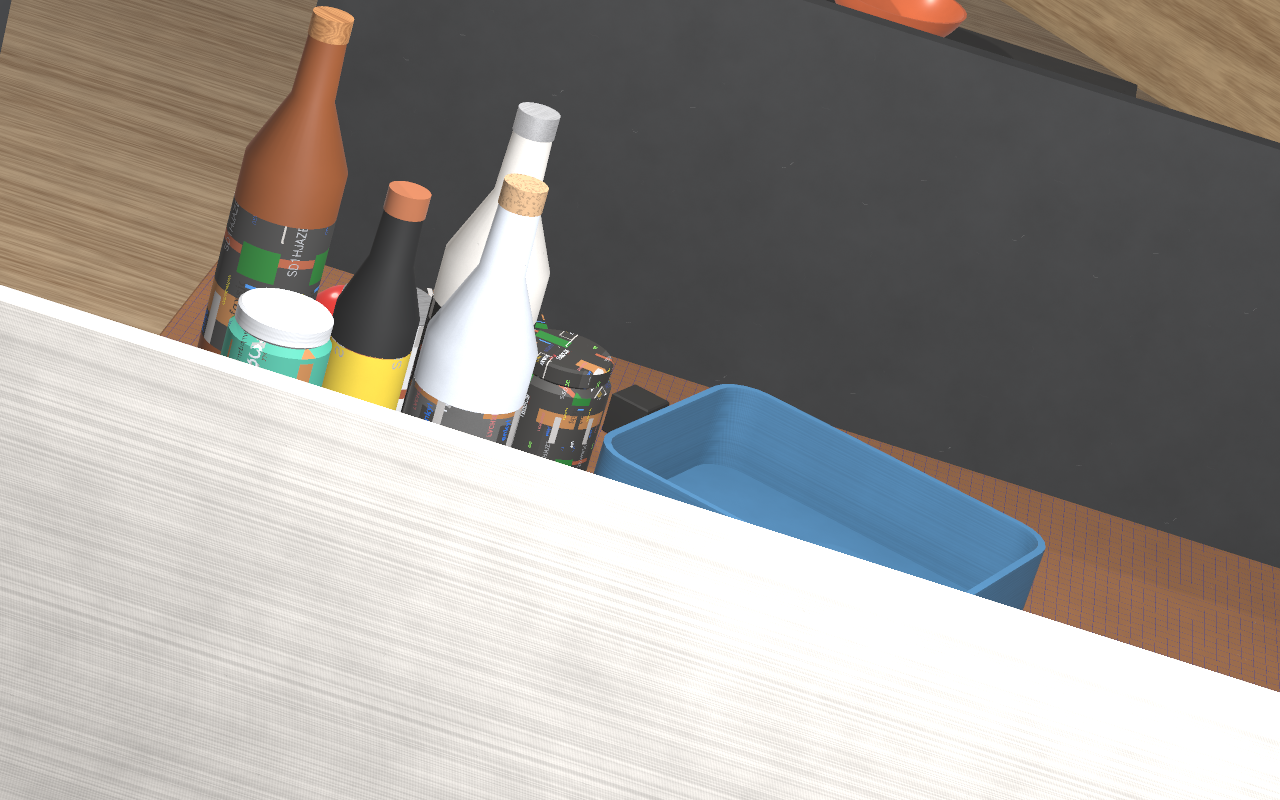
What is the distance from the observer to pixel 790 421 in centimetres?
262.7

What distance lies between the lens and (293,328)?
2.301 meters

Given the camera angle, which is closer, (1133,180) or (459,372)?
(459,372)

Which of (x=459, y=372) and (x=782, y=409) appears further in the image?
(x=782, y=409)

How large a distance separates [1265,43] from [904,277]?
3311 mm

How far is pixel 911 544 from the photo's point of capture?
259.6cm

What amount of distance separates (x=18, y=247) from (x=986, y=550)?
206.6 cm

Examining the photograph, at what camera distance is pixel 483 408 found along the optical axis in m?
2.266

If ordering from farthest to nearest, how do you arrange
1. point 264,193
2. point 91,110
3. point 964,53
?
point 91,110 > point 964,53 > point 264,193

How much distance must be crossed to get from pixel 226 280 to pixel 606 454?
30.5cm

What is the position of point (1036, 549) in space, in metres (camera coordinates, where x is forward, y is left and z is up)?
(2.513, -0.290, -0.109)

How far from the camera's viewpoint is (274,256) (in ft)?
8.113

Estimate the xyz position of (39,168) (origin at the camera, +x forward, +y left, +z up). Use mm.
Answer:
(4570, 799, 308)

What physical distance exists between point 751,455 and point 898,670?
29.54 inches

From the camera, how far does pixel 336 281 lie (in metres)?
2.786

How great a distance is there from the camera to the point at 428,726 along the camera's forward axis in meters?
1.968

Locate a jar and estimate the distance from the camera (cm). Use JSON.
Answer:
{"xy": [564, 399], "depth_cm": 250.6}

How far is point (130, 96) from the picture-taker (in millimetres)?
4897
